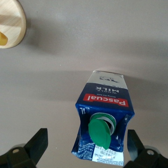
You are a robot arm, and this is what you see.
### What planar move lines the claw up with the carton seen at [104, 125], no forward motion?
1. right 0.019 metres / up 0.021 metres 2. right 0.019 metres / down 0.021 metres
1

